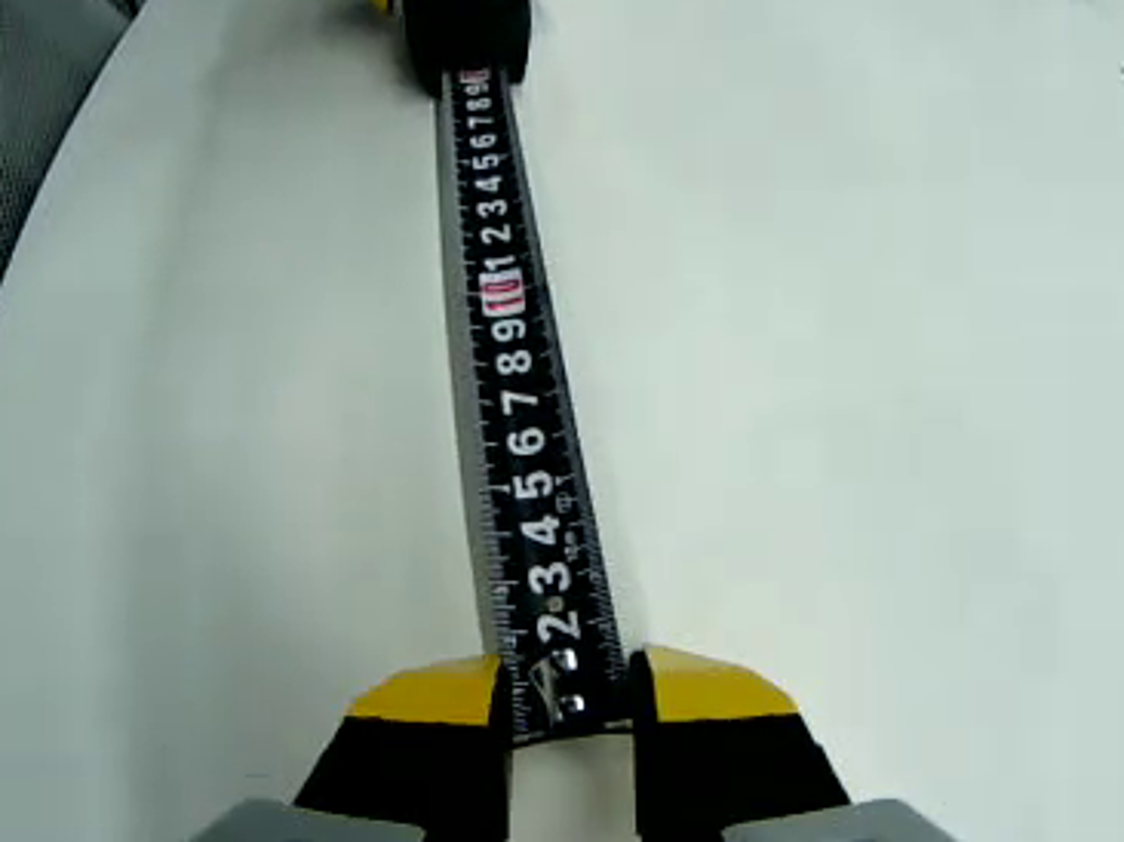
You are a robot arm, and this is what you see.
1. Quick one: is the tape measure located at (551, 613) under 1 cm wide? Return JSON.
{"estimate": false}
